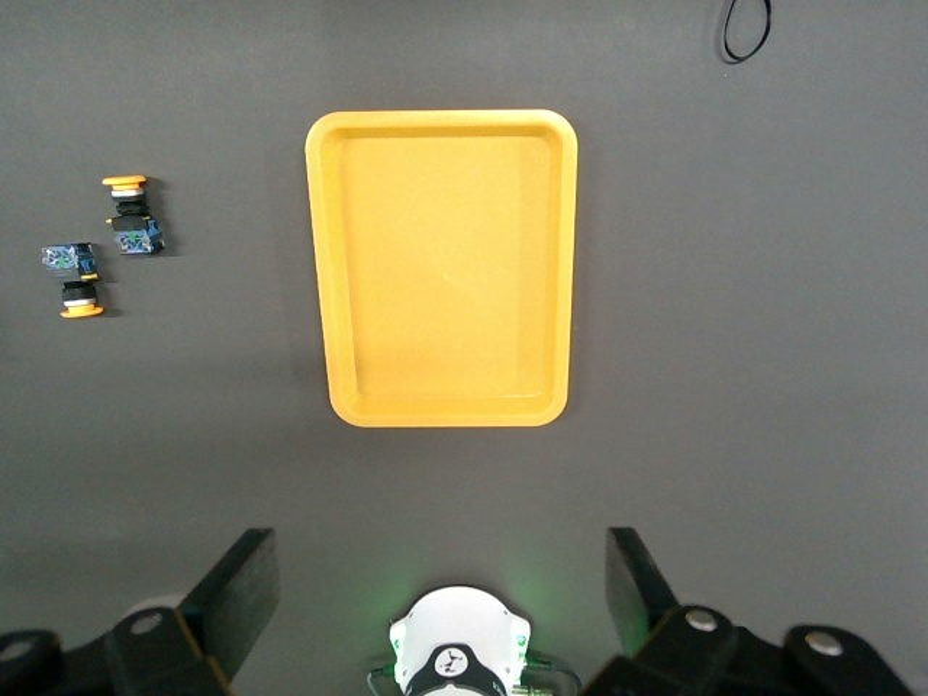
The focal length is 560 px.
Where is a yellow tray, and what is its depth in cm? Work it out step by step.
Position in the image: (442, 209)
Edges: (441, 112), (441, 425)
Size in the image = 425 − 112 = 313 px
True size ≈ 33.1 cm
Depth = focal length × true size / size in the image = 560 × 33.1 / 313 = 59.2 cm
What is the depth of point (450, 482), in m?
0.695
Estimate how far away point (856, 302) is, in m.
0.613
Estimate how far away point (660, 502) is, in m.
0.697
